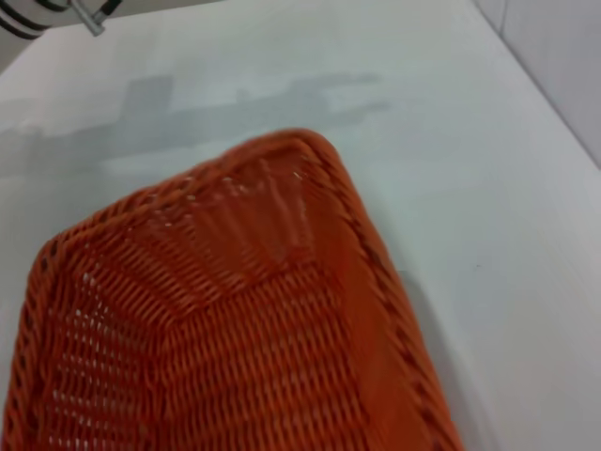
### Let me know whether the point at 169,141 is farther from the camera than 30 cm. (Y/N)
Y

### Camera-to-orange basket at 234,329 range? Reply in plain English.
Approximately 41.1 cm.

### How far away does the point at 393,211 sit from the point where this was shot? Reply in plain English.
I'd say 47.2 cm.

